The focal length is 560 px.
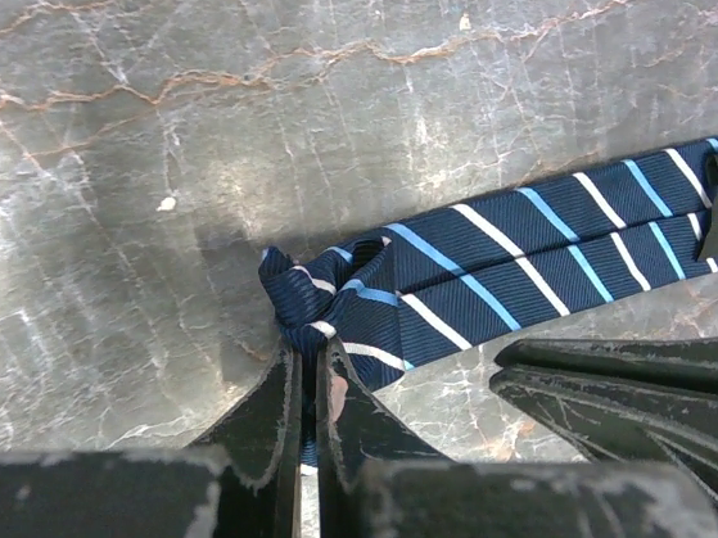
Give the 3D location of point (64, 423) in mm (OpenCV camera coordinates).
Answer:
(-79, 41, 141)

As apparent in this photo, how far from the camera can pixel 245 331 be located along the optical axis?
0.528 feet

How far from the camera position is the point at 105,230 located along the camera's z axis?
136mm

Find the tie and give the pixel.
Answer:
(536, 247)

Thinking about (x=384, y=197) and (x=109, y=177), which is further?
(x=384, y=197)

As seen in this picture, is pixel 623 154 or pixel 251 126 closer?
pixel 251 126

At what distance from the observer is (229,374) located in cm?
16.1

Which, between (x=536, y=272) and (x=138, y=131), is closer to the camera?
(x=138, y=131)

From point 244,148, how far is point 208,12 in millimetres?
35

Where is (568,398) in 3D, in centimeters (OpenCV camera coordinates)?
(5.0, 3.1, 13.7)

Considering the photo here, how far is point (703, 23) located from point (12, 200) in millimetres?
252

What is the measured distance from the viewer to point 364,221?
0.172m

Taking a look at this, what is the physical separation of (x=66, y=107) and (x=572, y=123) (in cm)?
16.6

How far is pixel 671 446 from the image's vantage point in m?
0.130

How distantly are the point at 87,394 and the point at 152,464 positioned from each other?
0.127 meters

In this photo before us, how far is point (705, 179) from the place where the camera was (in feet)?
0.785

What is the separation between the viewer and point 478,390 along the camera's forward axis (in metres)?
0.213

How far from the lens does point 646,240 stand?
0.229 m
